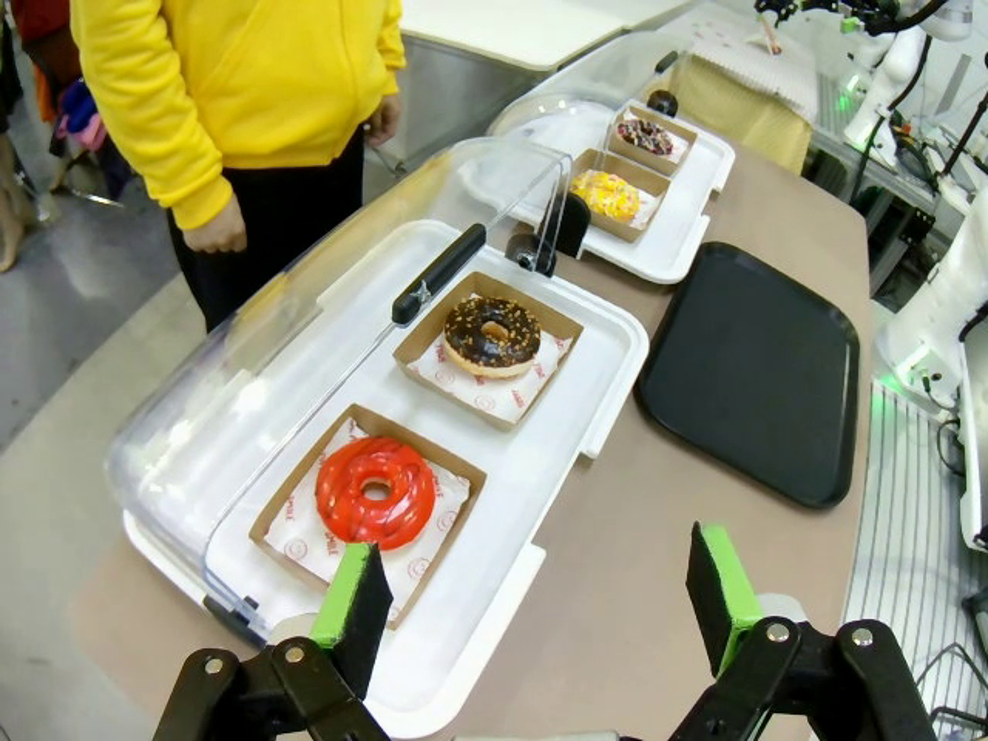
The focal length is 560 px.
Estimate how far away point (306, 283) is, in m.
0.329
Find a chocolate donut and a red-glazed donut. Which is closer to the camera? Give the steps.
Chocolate donut: pixel (491, 335), depth: about 52.3 cm
Red-glazed donut: pixel (389, 521), depth: about 39.2 cm
Comparison: 39.2 < 52.3
Answer: red-glazed donut
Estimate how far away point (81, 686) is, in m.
0.999
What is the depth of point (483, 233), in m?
0.351
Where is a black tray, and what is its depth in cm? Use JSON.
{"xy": [749, 374], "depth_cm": 59.0}
